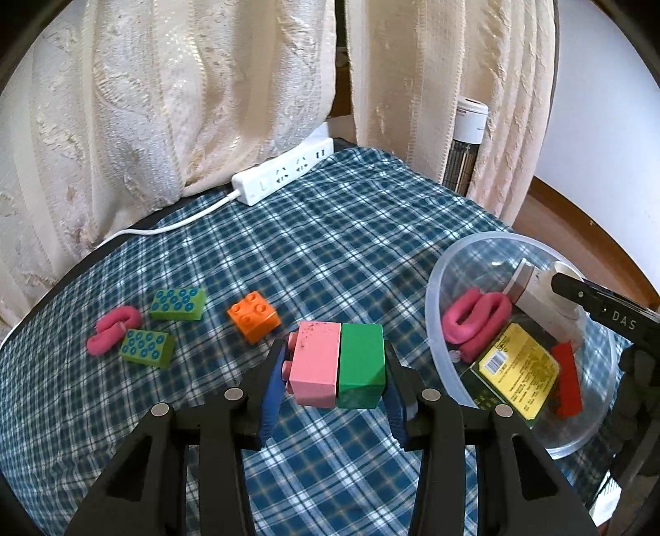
Operator: Tell me how wide the orange brick near (253, 315) is.
Robot: 1.3 inches
Operator: How far apart are the woven checked cloth near (347, 244) and the orange brick near (253, 315) in real space, point to point?
Robot: 5.0 inches
